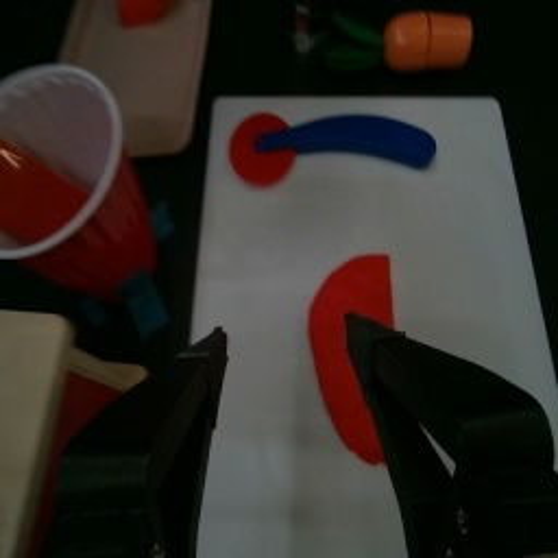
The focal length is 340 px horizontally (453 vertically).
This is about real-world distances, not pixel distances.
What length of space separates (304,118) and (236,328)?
6.30 inches

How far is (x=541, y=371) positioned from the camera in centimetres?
24.6

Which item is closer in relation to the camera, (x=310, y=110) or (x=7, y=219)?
(x=7, y=219)

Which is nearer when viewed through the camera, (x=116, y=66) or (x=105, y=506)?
(x=105, y=506)

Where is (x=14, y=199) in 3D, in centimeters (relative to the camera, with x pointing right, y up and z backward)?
(-16.9, 3.9, -21.5)

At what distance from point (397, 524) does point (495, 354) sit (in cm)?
11.7

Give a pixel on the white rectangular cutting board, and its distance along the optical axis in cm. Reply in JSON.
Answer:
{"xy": [262, 284], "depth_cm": 27.3}

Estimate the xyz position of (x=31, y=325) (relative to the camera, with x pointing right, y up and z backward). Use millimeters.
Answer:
(-119, -16, -161)

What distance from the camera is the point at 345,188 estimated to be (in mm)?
293

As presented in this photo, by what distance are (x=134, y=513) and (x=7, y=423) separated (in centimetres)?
12.0

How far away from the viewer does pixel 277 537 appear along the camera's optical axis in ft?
0.74

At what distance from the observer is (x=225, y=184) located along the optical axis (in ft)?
0.98

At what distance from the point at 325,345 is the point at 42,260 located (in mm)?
184

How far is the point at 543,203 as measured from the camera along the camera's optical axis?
0.929 ft

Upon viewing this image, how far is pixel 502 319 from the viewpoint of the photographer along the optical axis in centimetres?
25.7

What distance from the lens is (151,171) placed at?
1.004ft

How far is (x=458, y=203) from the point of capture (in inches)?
11.23

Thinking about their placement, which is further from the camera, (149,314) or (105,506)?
(149,314)
